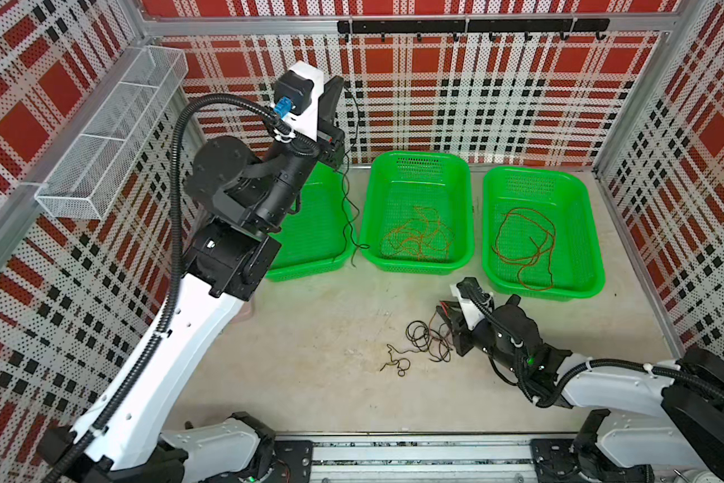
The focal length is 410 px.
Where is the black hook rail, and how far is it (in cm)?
(384, 28), 89.7 cm
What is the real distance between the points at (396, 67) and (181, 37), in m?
0.51
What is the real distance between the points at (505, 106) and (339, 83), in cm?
73.6
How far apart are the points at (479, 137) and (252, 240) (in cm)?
91.0
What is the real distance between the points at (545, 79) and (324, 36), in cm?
56.7
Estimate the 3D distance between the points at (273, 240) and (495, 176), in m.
0.78
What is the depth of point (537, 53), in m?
1.00
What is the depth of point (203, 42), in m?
0.96
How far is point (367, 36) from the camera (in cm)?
95.6
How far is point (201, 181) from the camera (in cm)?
38.7
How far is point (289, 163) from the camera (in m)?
0.46
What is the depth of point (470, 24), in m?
0.89
